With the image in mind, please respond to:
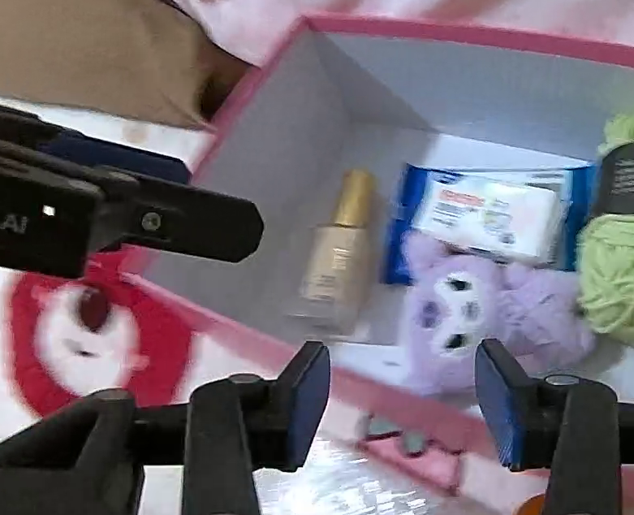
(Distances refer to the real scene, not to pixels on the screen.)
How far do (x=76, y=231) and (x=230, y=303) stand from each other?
0.921ft

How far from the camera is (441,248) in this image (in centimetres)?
34.0

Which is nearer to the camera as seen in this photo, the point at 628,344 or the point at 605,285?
the point at 605,285

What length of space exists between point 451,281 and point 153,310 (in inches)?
8.93

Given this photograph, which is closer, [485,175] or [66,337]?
[485,175]

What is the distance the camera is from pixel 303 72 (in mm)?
395

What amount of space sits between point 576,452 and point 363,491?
24.2cm

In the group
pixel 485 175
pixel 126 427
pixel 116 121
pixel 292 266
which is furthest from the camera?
pixel 116 121

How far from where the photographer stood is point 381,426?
1.101 feet

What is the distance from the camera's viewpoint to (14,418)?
0.427 metres

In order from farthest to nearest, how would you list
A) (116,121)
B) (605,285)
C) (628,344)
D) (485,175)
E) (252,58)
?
1. (116,121)
2. (252,58)
3. (485,175)
4. (628,344)
5. (605,285)

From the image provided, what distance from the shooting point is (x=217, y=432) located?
0.083 metres

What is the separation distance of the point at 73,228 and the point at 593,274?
242 mm

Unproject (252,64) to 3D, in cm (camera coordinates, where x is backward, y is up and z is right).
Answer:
(-48.9, 16.0, -5.7)

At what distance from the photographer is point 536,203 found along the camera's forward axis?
320 millimetres

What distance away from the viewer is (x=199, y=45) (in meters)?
0.467

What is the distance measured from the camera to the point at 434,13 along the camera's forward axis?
0.347 metres

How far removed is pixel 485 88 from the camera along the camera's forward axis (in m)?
0.353

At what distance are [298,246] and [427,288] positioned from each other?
118mm

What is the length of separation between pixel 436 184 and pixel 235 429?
29.2 cm

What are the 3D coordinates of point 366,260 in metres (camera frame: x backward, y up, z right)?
(-0.376, -0.002, 0.031)

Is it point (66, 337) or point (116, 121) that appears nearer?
point (66, 337)

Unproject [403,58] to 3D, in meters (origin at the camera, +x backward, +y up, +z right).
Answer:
(-0.366, 0.125, 0.053)
